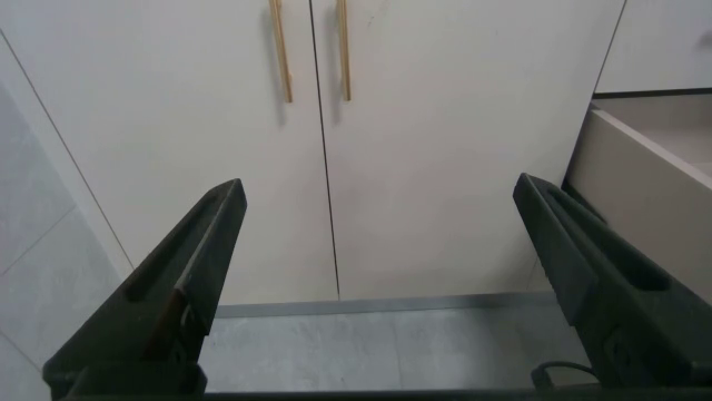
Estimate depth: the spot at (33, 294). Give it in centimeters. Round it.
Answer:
53cm from the camera.
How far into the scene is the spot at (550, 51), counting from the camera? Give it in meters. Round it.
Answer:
Roughly 0.49m from the viewpoint.
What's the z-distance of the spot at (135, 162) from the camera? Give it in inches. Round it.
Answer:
It's 23in away.
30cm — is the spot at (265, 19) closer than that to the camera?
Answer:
No
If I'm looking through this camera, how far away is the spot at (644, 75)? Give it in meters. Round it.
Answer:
Approximately 0.52m.
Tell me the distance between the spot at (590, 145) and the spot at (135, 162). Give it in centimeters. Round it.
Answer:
About 73cm.
